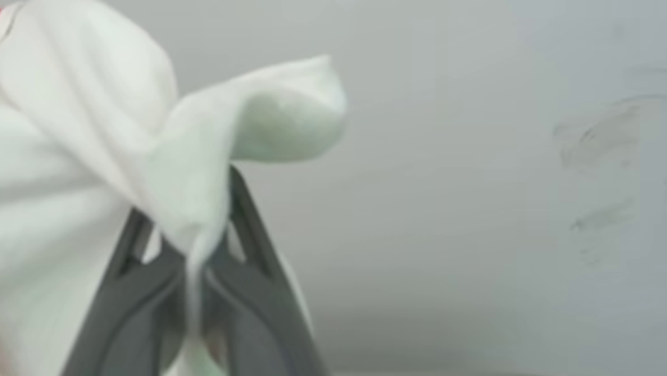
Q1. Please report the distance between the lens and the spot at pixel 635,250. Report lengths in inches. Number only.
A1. 25

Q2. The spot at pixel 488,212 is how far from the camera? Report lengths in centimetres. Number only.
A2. 58

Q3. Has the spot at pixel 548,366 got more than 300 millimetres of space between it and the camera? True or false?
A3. True.

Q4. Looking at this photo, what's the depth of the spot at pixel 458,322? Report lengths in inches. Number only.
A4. 26

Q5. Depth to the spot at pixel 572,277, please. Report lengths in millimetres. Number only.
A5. 640

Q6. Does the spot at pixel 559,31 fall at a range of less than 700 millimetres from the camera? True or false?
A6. True.

